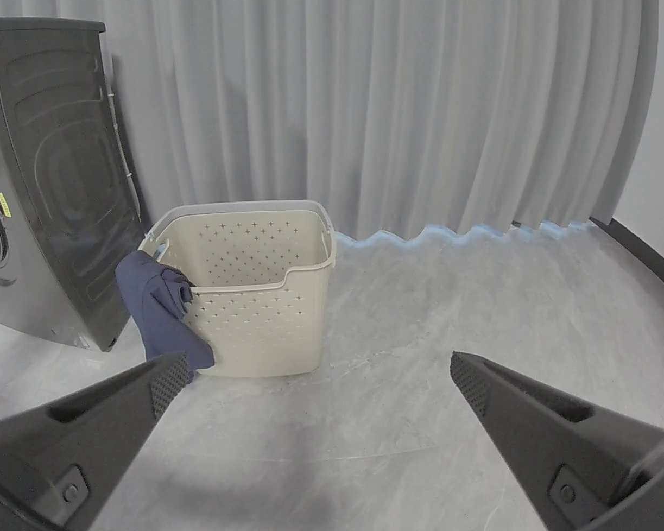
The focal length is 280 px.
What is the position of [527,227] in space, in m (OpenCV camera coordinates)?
(0.978, -0.153, 1.256)

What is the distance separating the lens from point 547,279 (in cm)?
96.5

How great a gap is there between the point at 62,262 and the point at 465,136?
4.157 feet

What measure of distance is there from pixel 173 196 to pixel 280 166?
1.481 ft

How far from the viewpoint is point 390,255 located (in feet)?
3.55

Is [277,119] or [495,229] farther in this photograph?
[495,229]

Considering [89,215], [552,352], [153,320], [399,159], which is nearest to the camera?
[153,320]

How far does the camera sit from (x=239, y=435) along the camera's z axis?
0.56 metres

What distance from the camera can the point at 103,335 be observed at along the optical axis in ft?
2.08

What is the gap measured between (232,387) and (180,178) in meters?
0.75

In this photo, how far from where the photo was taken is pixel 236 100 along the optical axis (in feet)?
2.53

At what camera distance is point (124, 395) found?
0.07 meters

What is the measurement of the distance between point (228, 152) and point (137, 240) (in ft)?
1.43

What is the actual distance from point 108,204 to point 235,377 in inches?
22.79

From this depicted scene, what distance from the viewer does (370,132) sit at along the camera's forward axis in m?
0.85

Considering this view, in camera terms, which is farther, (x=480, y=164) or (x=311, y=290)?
(x=480, y=164)

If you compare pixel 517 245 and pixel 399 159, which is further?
pixel 517 245

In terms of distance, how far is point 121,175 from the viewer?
2.233 feet

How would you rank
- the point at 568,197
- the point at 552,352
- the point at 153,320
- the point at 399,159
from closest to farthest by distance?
the point at 153,320 → the point at 552,352 → the point at 399,159 → the point at 568,197

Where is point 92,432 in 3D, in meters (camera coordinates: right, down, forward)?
(-0.057, 0.045, 0.052)

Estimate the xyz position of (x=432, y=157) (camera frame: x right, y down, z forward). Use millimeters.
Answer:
(362, -371, 924)

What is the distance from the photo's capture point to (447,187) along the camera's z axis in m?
1.03

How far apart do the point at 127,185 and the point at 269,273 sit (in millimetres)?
527
